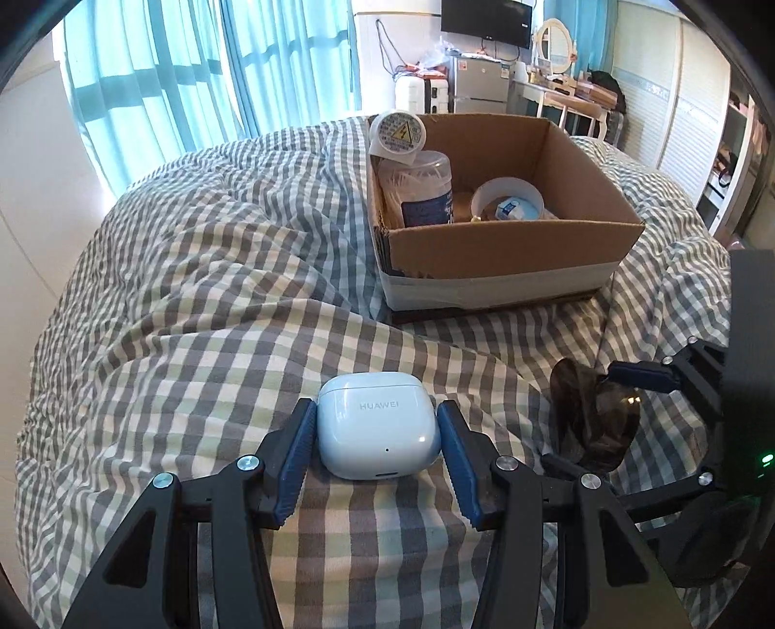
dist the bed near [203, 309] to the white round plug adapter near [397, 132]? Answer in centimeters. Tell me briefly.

~17.8 centimeters

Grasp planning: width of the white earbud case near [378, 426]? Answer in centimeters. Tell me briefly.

roughly 4.5 centimeters

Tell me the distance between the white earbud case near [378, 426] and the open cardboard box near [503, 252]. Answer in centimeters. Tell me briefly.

roughly 13.8 centimeters

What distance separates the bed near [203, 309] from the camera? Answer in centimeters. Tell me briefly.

15.8 centimeters, roughly.

